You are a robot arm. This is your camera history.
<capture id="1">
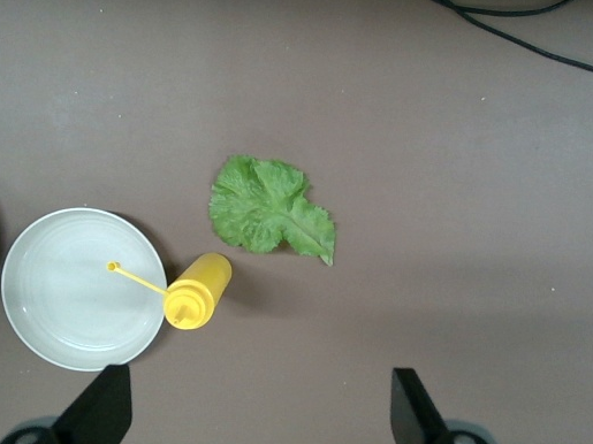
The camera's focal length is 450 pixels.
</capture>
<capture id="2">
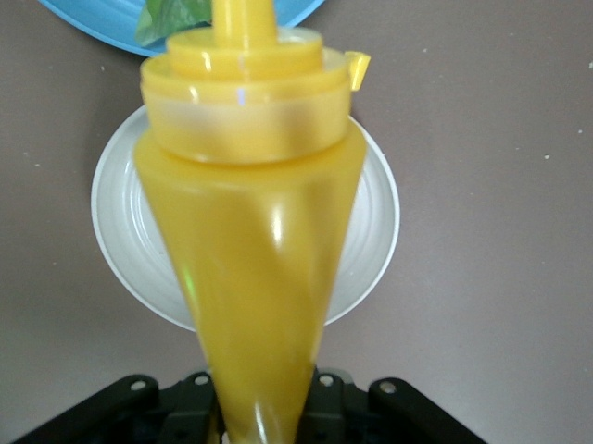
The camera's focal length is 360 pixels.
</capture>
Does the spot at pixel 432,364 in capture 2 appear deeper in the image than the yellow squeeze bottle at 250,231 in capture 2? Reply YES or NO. YES
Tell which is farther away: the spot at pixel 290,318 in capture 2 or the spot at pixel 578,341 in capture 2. The spot at pixel 578,341 in capture 2
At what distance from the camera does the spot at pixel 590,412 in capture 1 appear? Approximately 566 millimeters
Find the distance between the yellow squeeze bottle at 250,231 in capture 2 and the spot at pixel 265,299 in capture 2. Approximately 47 millimeters
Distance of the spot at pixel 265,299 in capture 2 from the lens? Approximately 129 millimeters
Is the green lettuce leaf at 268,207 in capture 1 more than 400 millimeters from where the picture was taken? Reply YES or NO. YES
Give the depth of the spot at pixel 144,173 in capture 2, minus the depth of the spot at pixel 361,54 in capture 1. -330 millimeters
